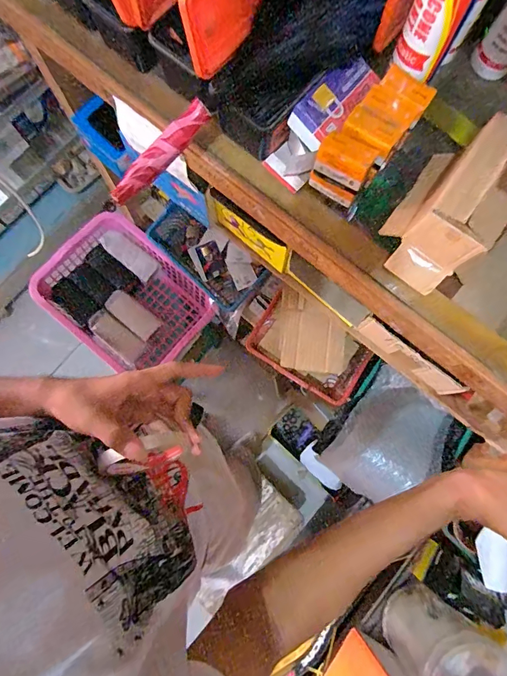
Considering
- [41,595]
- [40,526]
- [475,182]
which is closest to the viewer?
[41,595]

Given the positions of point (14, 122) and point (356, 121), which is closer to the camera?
point (356, 121)

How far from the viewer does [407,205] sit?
413mm

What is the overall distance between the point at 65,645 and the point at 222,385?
1.237 meters

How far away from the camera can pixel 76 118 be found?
649 mm

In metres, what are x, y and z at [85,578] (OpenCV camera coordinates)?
(-0.111, 0.158, 0.258)

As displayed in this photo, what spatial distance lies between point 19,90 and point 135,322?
27.00 inches

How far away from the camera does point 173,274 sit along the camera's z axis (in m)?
1.093

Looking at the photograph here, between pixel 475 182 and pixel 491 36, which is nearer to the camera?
pixel 475 182

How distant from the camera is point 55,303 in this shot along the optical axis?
1.040 metres

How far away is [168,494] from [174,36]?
0.492 meters

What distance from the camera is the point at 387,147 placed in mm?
376

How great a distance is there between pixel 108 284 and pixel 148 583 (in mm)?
888

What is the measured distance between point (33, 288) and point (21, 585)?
3.077 feet

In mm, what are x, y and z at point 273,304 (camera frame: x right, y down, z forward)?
(40, -67, 793)

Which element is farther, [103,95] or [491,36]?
[103,95]

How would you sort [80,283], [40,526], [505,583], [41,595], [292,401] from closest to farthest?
[41,595] → [40,526] → [505,583] → [80,283] → [292,401]

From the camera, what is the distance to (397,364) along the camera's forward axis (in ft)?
2.255

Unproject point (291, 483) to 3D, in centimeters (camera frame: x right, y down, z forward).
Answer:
(13.4, 51.7, 139.6)

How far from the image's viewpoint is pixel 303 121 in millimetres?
393

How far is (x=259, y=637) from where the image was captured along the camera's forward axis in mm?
383

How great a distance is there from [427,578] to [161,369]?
2.192 feet

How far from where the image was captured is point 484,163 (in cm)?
34.3
